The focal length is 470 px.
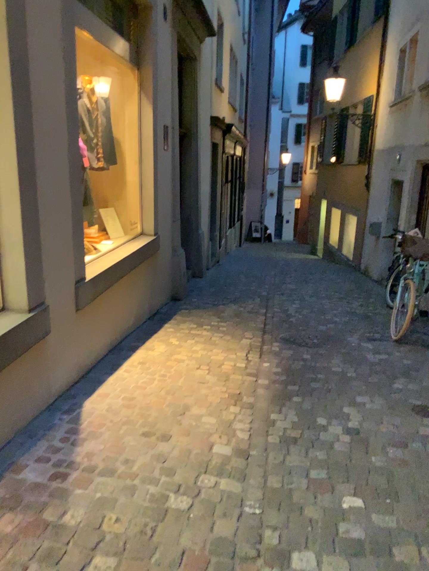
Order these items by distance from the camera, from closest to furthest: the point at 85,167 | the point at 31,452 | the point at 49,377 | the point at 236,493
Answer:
the point at 236,493 → the point at 31,452 → the point at 49,377 → the point at 85,167

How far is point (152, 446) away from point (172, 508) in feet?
1.74

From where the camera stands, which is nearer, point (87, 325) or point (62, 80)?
point (62, 80)

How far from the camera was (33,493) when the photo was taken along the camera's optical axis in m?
2.06

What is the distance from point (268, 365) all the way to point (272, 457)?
149cm

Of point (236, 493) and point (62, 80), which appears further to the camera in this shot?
point (62, 80)

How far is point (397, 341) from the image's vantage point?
4.80 meters

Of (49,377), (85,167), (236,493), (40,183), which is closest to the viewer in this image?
(236,493)

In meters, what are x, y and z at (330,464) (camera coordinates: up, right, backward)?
(-0.98, 0.62, -2.50)

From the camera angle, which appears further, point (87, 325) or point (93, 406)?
point (87, 325)

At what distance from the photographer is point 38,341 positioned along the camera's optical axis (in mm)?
2676

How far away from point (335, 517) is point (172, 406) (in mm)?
1307

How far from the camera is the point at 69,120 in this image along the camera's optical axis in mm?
2920

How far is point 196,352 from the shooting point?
426 centimetres

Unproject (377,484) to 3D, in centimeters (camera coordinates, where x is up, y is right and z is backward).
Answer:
(-101, 81, -233)

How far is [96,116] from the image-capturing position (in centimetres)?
462

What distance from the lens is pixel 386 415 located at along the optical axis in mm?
3119

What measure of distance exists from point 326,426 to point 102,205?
3.02m

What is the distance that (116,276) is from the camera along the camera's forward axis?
4109 mm

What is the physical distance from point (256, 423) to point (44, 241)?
1.68 m

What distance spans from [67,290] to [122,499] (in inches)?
55.5

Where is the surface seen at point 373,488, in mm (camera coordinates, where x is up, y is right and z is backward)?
(-1016, 773, -2293)

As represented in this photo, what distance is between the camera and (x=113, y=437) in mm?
2602
